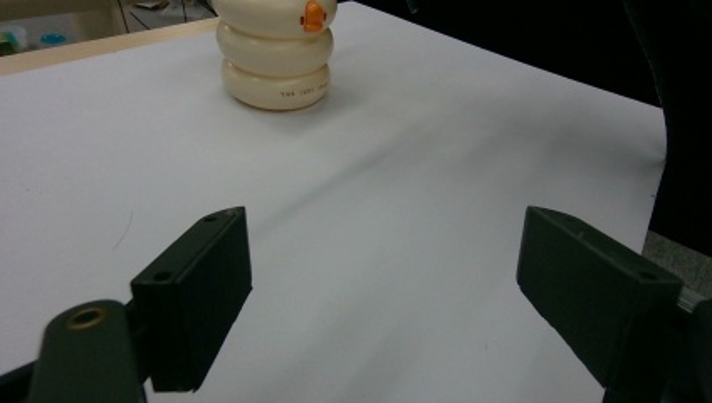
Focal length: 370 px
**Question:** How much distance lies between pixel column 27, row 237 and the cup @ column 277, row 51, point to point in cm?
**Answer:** 20.7

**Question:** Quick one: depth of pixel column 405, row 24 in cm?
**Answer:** 56.6

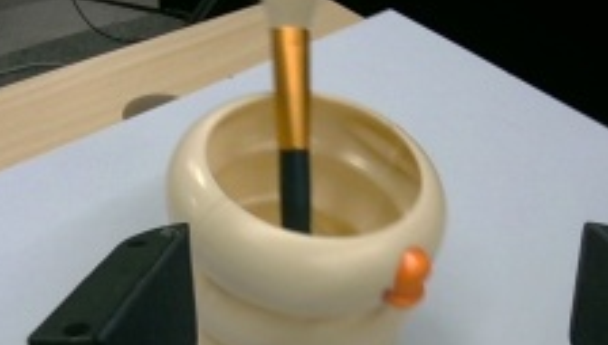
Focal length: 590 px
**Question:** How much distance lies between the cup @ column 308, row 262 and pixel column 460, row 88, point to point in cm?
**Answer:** 31.5

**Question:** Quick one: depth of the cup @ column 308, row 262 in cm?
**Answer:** 18.1

